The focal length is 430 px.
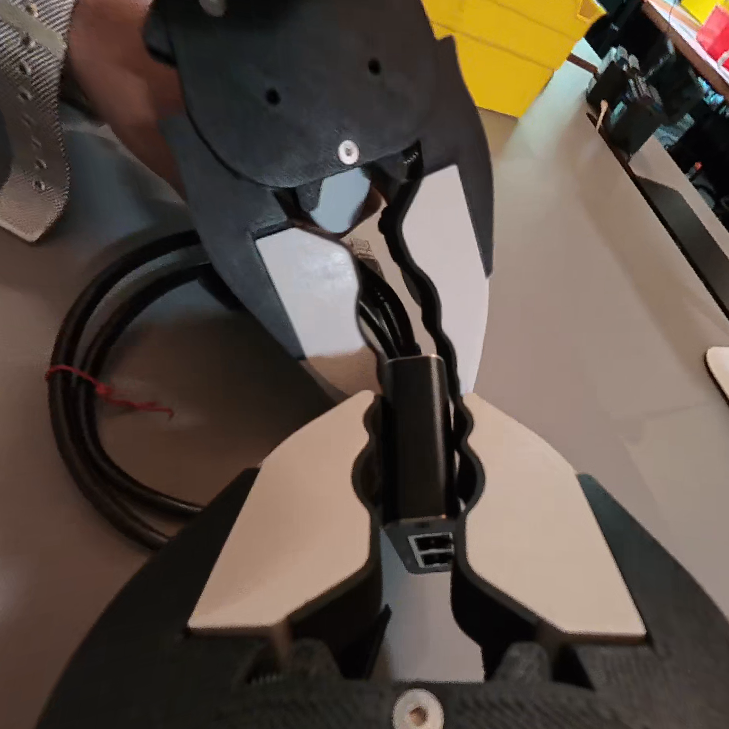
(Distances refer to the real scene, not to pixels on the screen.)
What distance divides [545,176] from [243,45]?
0.38m

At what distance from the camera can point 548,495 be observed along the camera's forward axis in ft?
0.27

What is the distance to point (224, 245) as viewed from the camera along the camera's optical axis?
13.8cm

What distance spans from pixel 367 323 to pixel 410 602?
12.1cm

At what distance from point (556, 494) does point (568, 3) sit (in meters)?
0.46

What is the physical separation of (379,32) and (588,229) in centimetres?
33.7

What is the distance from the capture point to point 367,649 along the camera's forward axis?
0.14 metres

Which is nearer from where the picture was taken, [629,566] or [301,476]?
[629,566]

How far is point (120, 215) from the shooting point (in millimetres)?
221

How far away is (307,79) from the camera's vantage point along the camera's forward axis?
0.13 m

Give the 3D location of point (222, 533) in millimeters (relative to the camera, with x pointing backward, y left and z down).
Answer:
(-79, 25, 32)

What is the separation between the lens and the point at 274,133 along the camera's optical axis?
0.427 ft

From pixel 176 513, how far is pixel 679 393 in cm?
34.1

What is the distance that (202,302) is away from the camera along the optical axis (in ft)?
0.68

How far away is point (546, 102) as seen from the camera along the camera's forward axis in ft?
1.78

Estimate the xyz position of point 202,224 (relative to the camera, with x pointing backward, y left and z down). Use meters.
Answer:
(-0.135, 0.044, -0.037)

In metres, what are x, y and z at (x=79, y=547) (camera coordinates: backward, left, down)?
(-0.137, 0.086, 0.058)

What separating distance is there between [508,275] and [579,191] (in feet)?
0.68

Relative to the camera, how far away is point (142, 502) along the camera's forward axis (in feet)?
0.48
